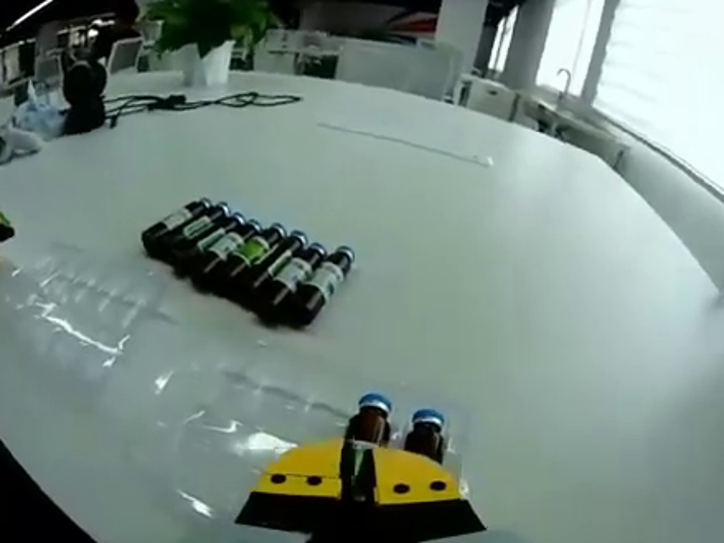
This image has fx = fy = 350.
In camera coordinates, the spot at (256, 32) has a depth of 30.0 inches.
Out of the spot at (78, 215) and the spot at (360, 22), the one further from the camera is the spot at (360, 22).
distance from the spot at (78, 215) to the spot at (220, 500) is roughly 11.9 inches
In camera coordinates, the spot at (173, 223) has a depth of 9.3 inches.
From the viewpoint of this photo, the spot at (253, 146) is 16.9 inches away.
